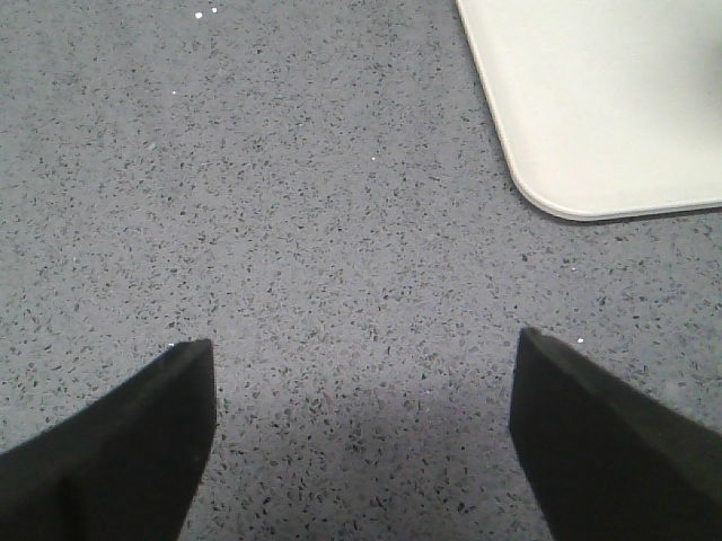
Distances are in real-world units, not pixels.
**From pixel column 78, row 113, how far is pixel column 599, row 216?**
30.4cm

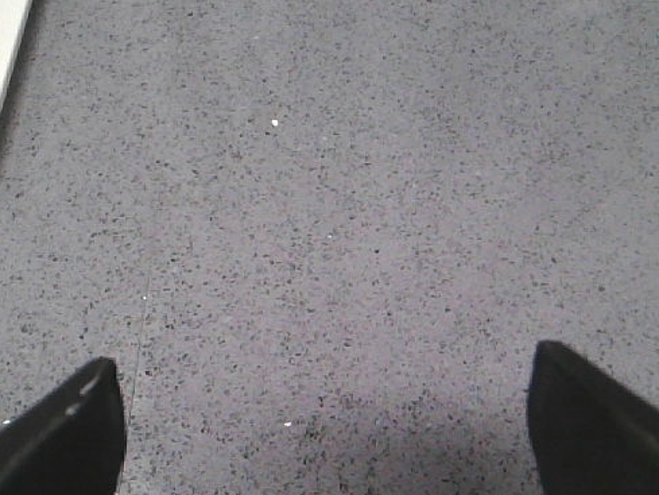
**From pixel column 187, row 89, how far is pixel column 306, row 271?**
14.6cm

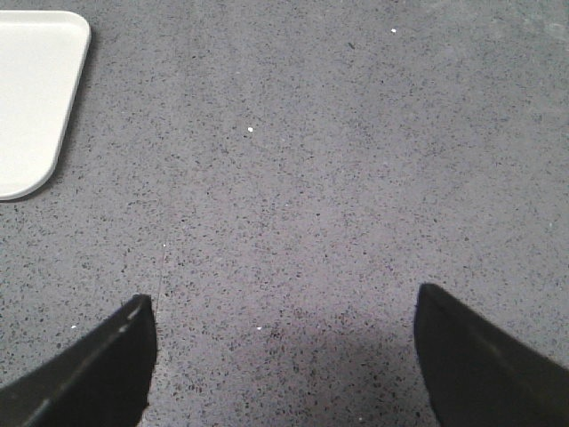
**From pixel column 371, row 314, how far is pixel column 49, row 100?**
33.7cm

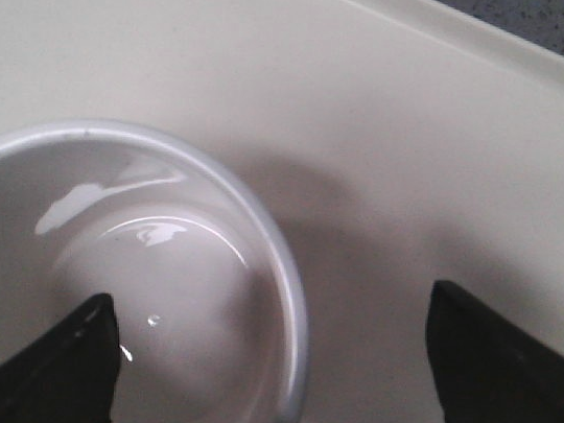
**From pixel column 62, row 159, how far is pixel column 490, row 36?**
16.5cm

